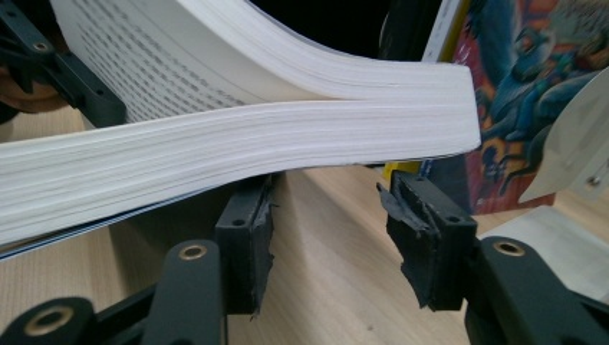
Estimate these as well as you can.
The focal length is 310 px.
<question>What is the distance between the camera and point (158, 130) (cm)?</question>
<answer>Around 10.1 cm.</answer>
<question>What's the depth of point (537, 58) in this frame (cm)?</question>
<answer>Around 23.3 cm.</answer>
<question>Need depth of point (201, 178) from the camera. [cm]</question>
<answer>Around 10.6 cm.</answer>
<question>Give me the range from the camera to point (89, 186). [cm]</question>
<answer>Around 9.6 cm.</answer>
